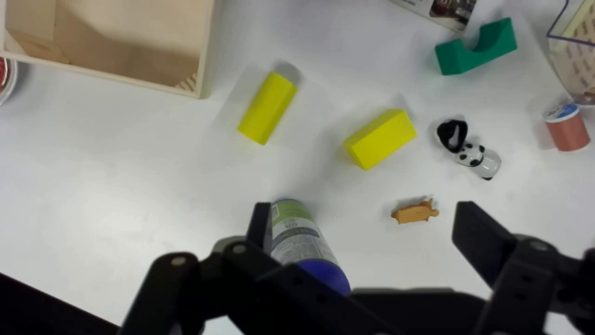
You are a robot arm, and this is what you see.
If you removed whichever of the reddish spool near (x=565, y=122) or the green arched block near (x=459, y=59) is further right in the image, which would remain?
The green arched block
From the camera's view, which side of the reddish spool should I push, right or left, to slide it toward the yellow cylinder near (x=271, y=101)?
Right
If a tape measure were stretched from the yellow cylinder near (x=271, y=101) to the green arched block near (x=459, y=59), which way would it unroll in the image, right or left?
Right
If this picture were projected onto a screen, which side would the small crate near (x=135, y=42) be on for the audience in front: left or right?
Left
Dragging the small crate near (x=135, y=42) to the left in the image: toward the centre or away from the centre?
Away from the centre
